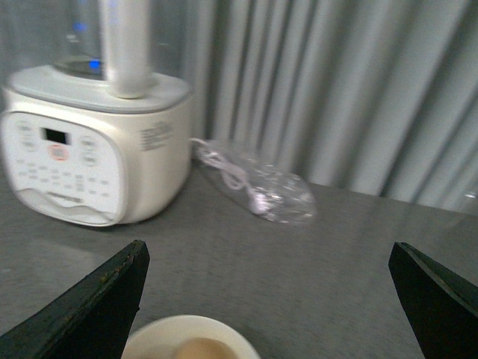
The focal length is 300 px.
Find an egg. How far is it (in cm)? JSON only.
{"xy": [198, 348], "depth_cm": 23.2}
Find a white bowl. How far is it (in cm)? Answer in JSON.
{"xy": [158, 339], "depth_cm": 24.1}
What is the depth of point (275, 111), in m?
0.557
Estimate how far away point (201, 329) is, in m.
0.249
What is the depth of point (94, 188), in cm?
34.1
